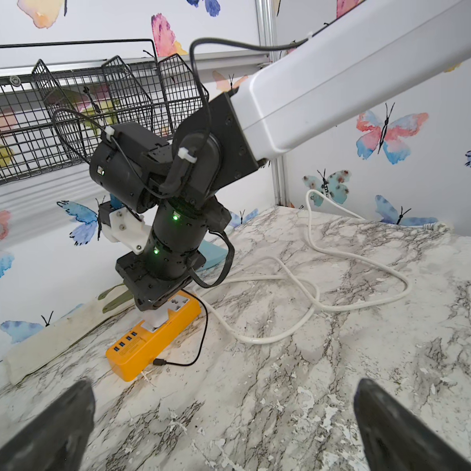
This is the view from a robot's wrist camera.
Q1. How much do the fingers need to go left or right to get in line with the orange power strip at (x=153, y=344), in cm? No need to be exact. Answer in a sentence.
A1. The lateral move that lines the hand up with the orange power strip at (x=153, y=344) is 10 cm to the left.

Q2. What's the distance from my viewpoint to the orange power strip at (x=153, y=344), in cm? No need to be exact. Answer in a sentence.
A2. The z-distance from the camera to the orange power strip at (x=153, y=344) is 39 cm.

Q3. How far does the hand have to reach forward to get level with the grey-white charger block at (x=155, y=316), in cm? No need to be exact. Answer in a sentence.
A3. To be level with the grey-white charger block at (x=155, y=316), the gripper must still advance 26 cm.

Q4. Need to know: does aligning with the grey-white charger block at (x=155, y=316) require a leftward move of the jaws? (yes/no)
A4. yes

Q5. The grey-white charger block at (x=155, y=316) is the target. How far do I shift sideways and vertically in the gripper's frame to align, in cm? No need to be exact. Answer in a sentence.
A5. To center the grey-white charger block at (x=155, y=316) on the tool axis, the gripper moves 10 cm to the left and 20 cm down.

